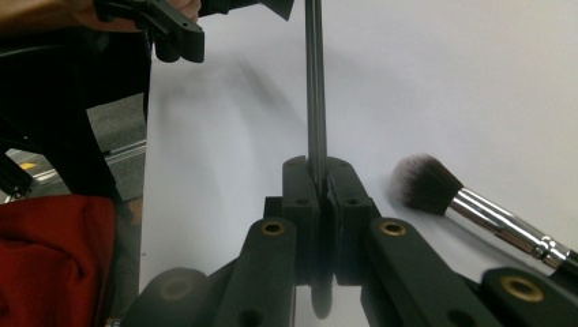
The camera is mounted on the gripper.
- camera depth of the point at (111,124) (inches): 60.0
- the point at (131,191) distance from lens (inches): 46.6
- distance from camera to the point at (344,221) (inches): 2.9
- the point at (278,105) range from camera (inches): 10.7
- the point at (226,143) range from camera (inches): 9.7
